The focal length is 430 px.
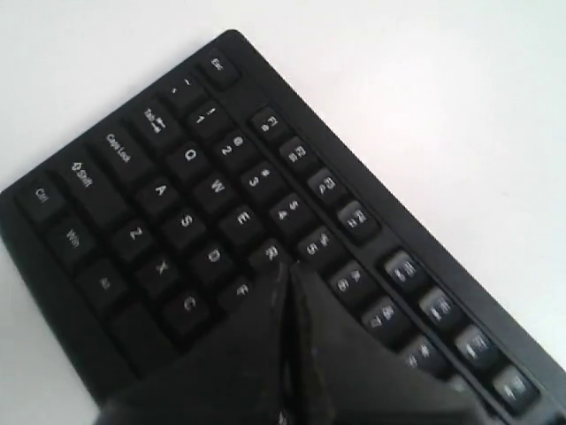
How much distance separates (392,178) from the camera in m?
0.200

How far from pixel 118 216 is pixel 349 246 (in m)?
0.095

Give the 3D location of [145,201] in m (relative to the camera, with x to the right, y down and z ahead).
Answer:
(-0.057, 0.003, 0.180)

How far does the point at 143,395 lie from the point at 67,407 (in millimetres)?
155

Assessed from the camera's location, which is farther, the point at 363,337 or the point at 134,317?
the point at 134,317

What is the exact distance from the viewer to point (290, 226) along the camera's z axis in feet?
0.576

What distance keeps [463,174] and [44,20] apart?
0.712 ft

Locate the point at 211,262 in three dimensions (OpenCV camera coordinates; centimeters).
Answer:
(-2.8, 2.7, 17.4)

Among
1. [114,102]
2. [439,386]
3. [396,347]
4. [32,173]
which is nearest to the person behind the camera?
[439,386]

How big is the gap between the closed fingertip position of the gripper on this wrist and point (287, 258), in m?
0.053

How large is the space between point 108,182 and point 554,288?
19.4 centimetres

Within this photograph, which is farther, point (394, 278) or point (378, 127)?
point (378, 127)

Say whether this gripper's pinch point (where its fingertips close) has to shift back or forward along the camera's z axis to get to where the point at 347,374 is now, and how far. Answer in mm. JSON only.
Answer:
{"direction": "back", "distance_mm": 57}

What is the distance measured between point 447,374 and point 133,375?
118 mm

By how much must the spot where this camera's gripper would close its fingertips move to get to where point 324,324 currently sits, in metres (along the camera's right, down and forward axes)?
(0.006, -0.009, -0.038)

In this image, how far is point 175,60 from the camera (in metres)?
0.214

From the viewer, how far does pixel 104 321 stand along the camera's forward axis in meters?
0.173

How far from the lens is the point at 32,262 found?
0.182 metres

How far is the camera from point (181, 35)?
0.713ft

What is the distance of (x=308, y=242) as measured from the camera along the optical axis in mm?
174

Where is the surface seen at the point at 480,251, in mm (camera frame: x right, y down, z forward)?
(87, 25, 193)

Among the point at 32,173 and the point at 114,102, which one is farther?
the point at 114,102

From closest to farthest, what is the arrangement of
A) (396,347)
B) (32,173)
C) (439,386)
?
(439,386), (396,347), (32,173)

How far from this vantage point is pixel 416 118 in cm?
20.9

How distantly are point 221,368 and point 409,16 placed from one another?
0.684ft

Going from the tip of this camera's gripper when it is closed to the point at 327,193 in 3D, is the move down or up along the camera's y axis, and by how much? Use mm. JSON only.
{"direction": "up", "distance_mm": 34}

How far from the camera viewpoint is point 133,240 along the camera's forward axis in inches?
6.98
